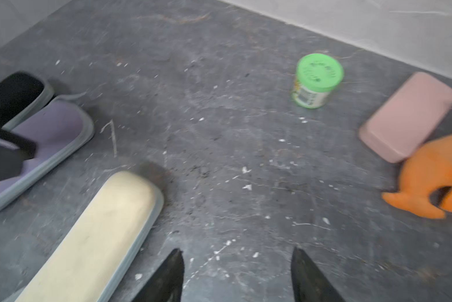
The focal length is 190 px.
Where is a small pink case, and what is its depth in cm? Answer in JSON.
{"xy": [403, 122], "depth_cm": 28.6}
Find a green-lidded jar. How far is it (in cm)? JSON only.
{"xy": [318, 76], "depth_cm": 29.6}
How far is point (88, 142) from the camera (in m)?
0.310
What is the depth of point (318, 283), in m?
0.069
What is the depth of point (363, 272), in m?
0.233
